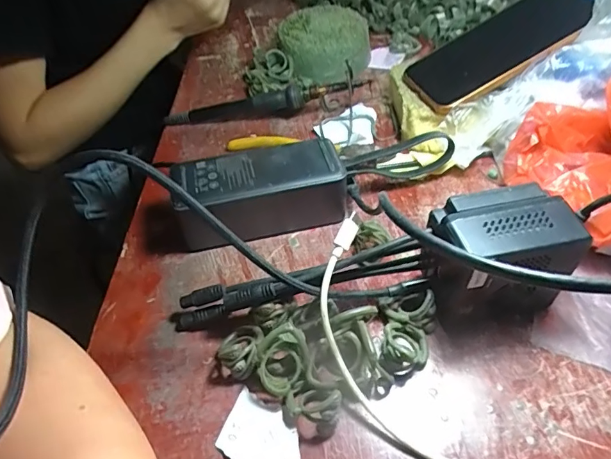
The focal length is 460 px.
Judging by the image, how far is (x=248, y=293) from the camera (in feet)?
0.977

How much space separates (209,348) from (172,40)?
0.441 metres

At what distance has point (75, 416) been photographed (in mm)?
215

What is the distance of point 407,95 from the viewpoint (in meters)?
0.441

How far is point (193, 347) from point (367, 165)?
0.639 ft

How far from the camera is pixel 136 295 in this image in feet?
1.110

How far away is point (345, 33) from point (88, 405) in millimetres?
477

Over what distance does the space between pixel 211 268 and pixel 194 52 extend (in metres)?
0.420

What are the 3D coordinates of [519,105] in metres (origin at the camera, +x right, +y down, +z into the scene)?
(0.184, -0.107, 0.396)

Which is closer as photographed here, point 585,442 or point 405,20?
point 585,442

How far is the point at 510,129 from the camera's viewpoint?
40.3 centimetres

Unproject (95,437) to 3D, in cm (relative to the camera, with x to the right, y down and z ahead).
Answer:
(-9.6, 9.4, 20.9)

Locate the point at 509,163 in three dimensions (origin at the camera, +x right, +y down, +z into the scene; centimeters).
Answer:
(16.9, -5.4, 38.1)

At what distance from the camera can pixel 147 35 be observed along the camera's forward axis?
1.813 feet

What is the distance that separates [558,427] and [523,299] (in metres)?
0.076

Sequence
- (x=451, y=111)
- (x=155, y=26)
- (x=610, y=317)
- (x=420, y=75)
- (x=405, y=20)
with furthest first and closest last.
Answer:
(x=405, y=20) → (x=155, y=26) → (x=420, y=75) → (x=451, y=111) → (x=610, y=317)

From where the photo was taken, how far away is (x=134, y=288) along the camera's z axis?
0.343 metres

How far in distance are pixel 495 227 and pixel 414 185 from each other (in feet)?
0.500

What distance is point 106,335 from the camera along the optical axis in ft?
1.043

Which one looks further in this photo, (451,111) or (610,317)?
(451,111)

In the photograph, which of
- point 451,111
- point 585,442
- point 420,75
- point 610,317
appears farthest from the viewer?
point 420,75

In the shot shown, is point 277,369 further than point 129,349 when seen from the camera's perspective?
No

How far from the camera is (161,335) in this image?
31.6cm
